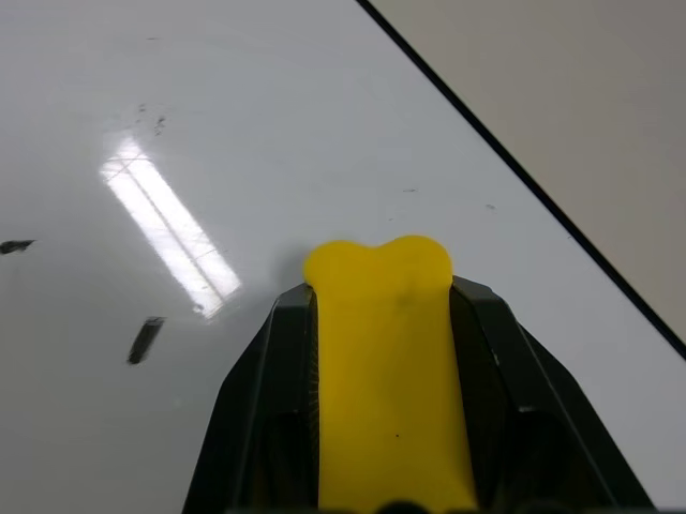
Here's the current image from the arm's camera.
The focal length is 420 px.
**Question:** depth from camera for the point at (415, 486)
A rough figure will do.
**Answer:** Roughly 7 centimetres.

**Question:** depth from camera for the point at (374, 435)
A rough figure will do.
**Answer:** Roughly 8 centimetres.

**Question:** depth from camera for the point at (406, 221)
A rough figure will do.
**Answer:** Roughly 13 centimetres.

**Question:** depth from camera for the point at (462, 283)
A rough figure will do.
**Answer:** Roughly 9 centimetres.

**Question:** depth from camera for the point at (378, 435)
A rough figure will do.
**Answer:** Roughly 8 centimetres.

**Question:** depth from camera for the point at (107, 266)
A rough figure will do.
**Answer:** Roughly 11 centimetres.

